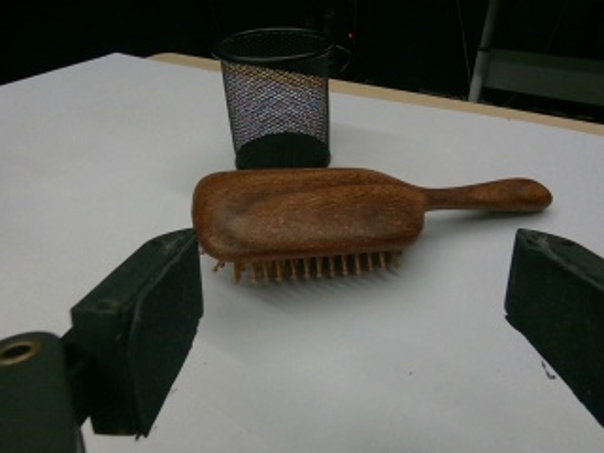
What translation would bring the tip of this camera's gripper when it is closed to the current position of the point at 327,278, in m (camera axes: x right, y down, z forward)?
(0.002, 0.025, 0.134)

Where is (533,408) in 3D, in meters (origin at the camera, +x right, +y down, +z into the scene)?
(0.102, 0.080, 0.175)

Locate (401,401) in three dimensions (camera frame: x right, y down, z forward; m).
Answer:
(0.045, 0.079, 0.182)

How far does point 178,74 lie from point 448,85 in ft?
5.13

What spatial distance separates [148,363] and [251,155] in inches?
10.54

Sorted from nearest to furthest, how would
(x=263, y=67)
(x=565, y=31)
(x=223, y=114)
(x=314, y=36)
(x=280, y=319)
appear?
(x=280, y=319), (x=263, y=67), (x=314, y=36), (x=223, y=114), (x=565, y=31)

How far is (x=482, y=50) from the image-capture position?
1488 mm

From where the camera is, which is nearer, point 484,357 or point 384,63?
point 484,357

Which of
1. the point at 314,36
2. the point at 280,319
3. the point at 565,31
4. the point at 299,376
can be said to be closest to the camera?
the point at 299,376

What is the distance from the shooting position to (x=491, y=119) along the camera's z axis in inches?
16.32

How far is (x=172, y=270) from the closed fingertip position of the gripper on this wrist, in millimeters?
50

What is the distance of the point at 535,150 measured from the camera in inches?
14.14

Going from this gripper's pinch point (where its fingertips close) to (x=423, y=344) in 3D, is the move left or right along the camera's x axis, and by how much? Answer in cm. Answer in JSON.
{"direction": "right", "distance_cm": 4.8}

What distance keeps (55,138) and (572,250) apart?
1.529 ft

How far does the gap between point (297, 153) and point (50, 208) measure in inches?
7.67

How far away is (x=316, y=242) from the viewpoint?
0.21 meters

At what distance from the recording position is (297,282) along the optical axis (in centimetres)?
24.5

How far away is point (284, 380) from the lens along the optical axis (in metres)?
0.20

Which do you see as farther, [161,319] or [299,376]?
[299,376]

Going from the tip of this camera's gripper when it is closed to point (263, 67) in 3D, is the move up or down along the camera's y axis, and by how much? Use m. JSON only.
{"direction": "up", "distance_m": 0.114}

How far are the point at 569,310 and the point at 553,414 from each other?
0.13m

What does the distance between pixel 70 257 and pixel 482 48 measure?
161.3 cm

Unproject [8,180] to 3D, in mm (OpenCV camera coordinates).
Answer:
(-251, -40, 359)

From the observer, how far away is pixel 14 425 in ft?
0.16

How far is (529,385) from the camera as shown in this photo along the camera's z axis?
0.18m

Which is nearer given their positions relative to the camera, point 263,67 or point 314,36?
point 263,67

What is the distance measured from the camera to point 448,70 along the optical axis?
1781mm
